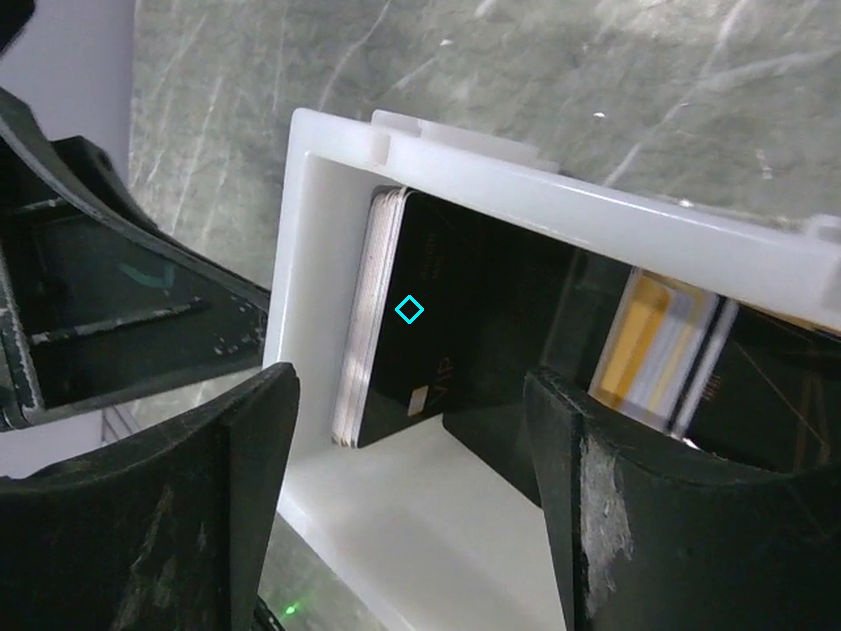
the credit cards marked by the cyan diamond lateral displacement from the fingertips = 0.4 cm left
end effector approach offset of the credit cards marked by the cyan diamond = 2.1 cm
